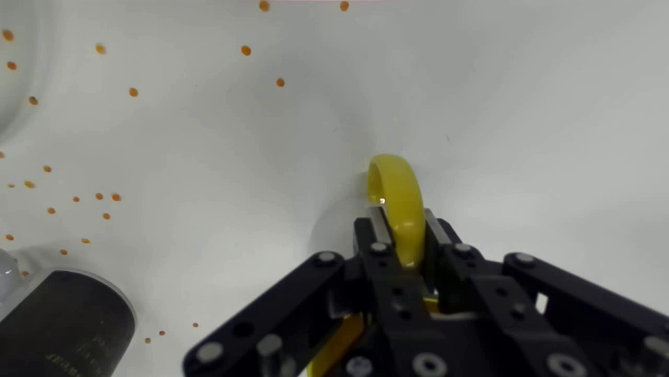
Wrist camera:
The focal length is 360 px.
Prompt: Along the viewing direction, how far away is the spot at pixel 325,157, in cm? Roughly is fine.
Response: 22cm.

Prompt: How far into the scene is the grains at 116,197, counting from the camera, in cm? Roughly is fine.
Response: 22cm.

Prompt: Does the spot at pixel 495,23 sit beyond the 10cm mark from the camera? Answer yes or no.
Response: Yes.

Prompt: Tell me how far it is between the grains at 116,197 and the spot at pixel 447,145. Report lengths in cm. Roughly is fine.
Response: 21cm.

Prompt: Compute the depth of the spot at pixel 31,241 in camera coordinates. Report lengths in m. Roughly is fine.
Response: 0.23m.

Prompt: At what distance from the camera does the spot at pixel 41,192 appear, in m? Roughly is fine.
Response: 0.22m.

